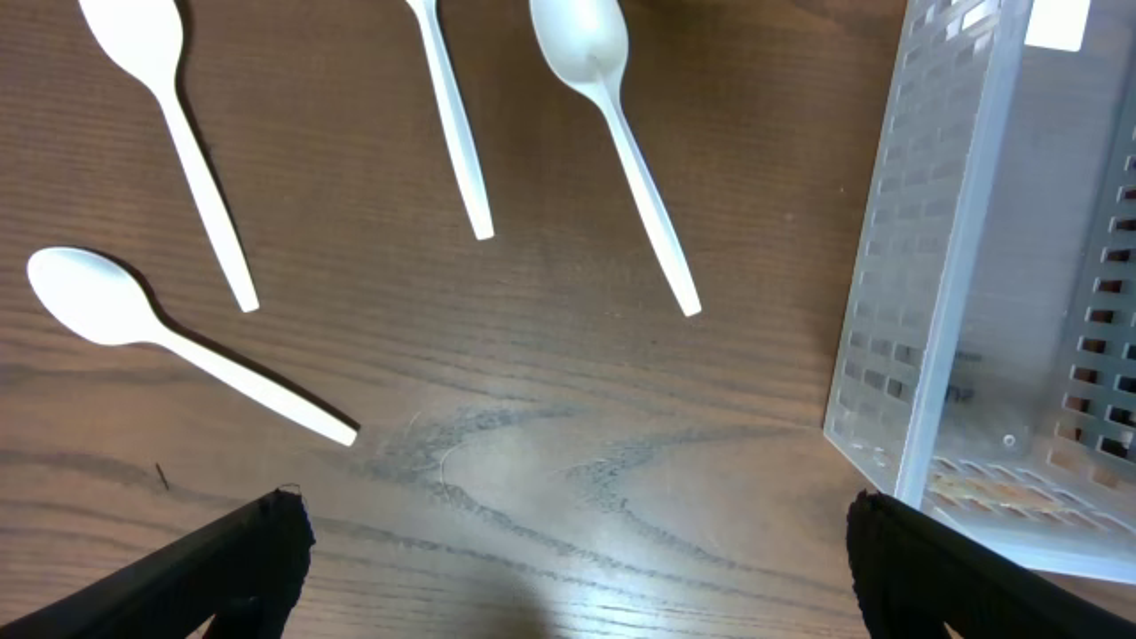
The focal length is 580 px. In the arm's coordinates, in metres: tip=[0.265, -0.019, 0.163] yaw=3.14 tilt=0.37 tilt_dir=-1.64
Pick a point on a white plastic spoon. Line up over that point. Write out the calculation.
White plastic spoon: pixel (89, 290)
Where the gripper would land: (561, 360)
Offset right in the picture ≈ -0.218 m
Offset up in the picture ≈ 0.032 m
Picture right, in the arm's axes = (cos(yaw), sin(yaw)) = (cos(3.14), sin(3.14)) = (-1.000, 0.002)
Picture up, in the arm's axes = (-sin(yaw), cos(yaw)) = (-0.002, -1.000)
Move = offset right · picture right + offset up · picture up = -0.218 · (-1.000, 0.002) + 0.032 · (-0.002, -1.000) = (0.218, -0.032) m
Target = tip + move = (0.265, -0.019) + (0.218, -0.032) = (0.483, -0.051) m
Length of the move = √(0.218² + (-0.032)²) = 0.220 m
Already lined up (within 0.02 m)? 0.220 ≥ 0.02, so no
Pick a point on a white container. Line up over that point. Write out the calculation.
White container: pixel (980, 418)
Where the gripper would land: (561, 360)
Offset right in the picture ≈ 0.201 m
Offset up in the picture ≈ -0.027 m
Picture right, in the arm's axes = (cos(yaw), sin(yaw)) = (cos(3.14), sin(3.14)) = (-1.000, 0.002)
Picture up, in the arm's axes = (-sin(yaw), cos(yaw)) = (-0.002, -1.000)
Move = offset right · picture right + offset up · picture up = 0.201 · (-1.000, 0.002) + (-0.027) · (-0.002, -1.000) = (-0.201, 0.027) m
Target = tip + move = (0.265, -0.019) + (-0.201, 0.027) = (0.064, 0.008) m
Length of the move = √((-0.201)² + 0.027²) = 0.203 m
Already lined up (within 0.02 m)? 0.203 ≥ 0.02, so no
